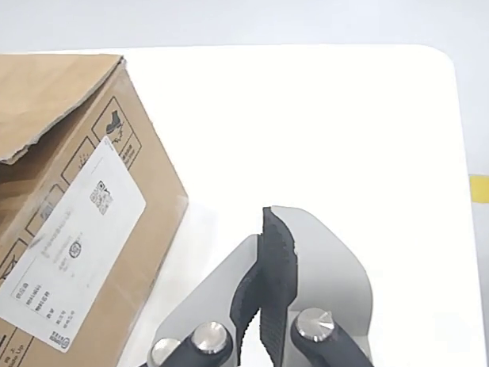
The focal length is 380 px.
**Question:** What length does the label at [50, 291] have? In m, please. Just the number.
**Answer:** 0.129

